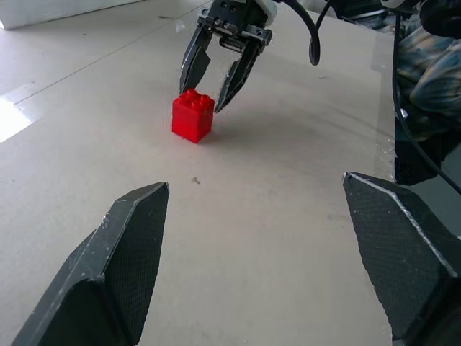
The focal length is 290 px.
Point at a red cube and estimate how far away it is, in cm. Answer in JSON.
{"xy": [192, 108], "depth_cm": 26.4}
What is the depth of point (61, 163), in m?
0.247
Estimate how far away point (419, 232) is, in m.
0.063
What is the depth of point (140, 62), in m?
0.380
